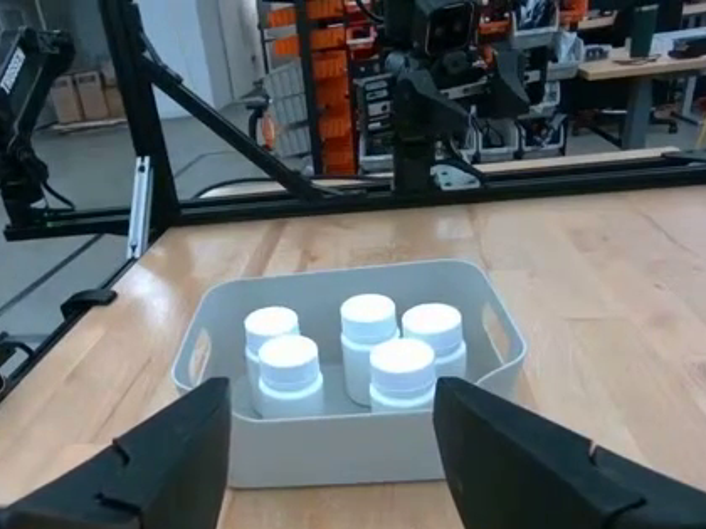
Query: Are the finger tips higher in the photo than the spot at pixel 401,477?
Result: Yes.
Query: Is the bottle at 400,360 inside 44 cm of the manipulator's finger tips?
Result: Yes.
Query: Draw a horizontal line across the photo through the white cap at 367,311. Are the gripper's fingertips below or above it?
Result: In the photo, the gripper's fingertips are below the white cap at 367,311.
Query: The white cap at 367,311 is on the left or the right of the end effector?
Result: Pretty sure it's right.
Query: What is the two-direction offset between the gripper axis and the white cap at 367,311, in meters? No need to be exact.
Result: You'd move 0.05 m right and 0.07 m down.
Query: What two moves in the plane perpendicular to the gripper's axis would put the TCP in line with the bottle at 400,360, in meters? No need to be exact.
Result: Move 0.06 m right and 0.08 m down.
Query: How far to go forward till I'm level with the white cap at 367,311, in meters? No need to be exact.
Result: 0.23 m forward.
